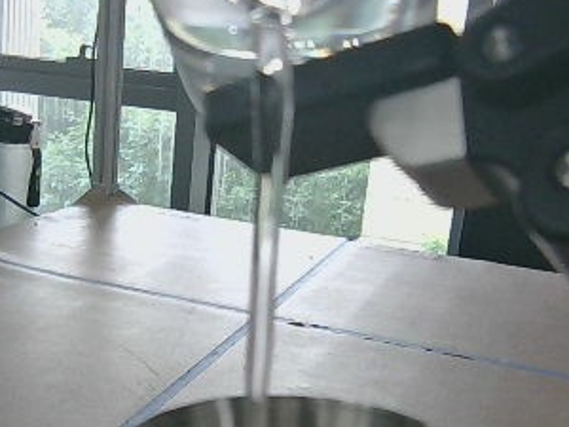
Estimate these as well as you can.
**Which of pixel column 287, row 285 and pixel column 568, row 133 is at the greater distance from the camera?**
Pixel column 287, row 285.

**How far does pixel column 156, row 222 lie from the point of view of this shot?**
123.7 centimetres.

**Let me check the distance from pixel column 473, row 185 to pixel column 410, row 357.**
69.9 centimetres.

